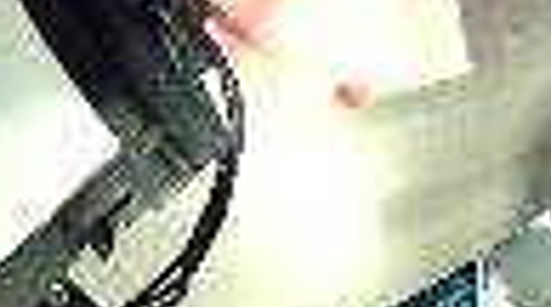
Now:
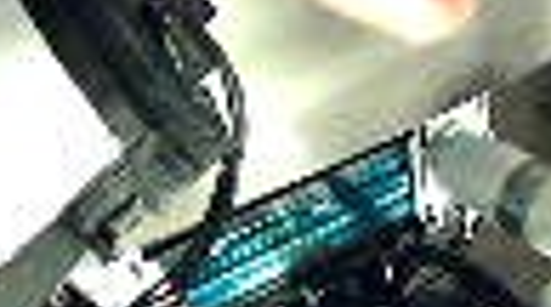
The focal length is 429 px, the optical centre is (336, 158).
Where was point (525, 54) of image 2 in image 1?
out of view
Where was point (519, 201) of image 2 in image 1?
out of view
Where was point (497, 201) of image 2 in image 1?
out of view
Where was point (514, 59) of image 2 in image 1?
out of view
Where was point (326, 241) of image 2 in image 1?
out of view
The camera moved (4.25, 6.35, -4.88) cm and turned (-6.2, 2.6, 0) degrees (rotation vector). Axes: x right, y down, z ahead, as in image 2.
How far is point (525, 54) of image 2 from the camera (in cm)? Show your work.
Match in image 1: out of view, so can't triangulate
Estimated depth ≈ 44.6 cm
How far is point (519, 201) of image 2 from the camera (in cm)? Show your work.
Match in image 1: out of view, so can't triangulate
Estimated depth ≈ 43.1 cm
